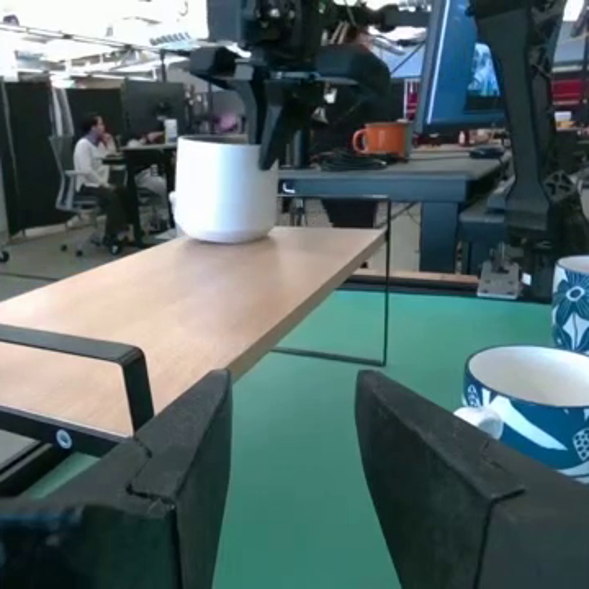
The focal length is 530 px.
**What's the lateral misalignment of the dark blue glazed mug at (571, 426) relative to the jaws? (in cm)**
For the dark blue glazed mug at (571, 426): 15.5cm to the right.

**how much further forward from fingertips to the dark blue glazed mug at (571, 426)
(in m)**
About 0.135m.

